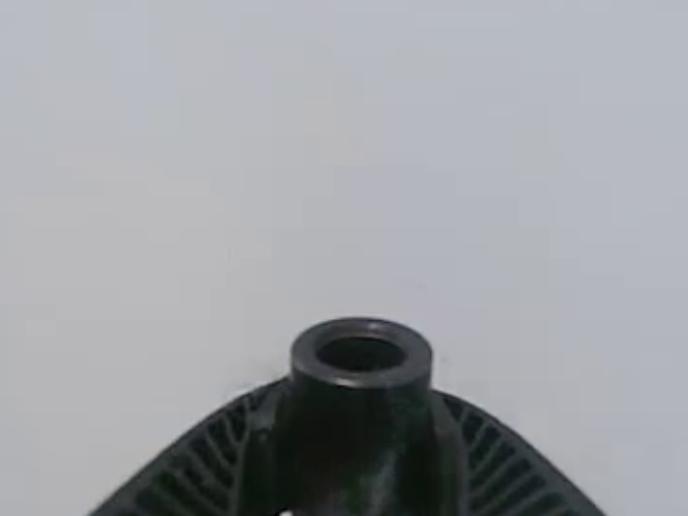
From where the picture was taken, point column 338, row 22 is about 29.6 cm away.
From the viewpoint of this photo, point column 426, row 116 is 30.3 cm away.
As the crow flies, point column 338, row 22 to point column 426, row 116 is 4.4 cm.
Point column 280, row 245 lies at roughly 31.9 cm from the camera.
